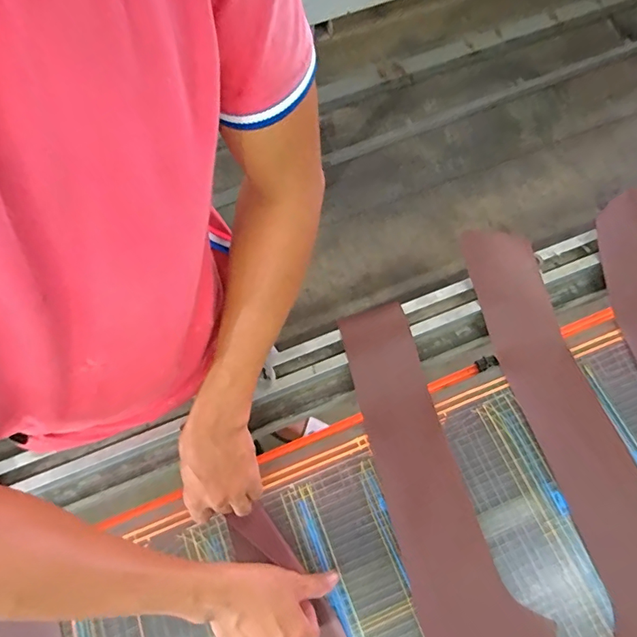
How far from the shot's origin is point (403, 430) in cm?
56.6

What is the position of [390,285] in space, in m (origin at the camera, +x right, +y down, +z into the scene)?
(0.243, -0.104, 1.537)

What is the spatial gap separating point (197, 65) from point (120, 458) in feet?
1.603

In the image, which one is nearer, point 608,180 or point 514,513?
point 514,513

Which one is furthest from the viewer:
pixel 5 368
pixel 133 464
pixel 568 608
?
pixel 133 464

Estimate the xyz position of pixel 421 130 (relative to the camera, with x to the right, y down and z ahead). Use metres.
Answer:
(0.383, -0.683, 1.736)

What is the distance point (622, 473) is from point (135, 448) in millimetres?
600

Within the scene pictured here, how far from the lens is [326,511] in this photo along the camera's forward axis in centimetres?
53.3

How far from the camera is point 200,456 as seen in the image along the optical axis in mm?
463

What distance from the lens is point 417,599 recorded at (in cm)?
47.9

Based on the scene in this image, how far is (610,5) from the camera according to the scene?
1826 millimetres

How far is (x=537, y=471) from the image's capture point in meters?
0.529

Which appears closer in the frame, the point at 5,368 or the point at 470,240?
the point at 5,368

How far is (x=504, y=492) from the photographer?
52.3cm

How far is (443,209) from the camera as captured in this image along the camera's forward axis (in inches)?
64.62

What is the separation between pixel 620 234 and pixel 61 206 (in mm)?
660

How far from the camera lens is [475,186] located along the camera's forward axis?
165.7 cm

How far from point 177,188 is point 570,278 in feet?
1.886

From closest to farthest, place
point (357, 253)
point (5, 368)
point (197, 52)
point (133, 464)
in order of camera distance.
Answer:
point (197, 52)
point (5, 368)
point (133, 464)
point (357, 253)

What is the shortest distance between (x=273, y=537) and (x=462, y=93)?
1721 mm

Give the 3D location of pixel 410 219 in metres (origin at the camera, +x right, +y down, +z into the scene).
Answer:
(0.330, -0.346, 1.646)

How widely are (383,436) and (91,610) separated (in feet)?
1.156

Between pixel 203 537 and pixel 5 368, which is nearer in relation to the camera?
pixel 5 368
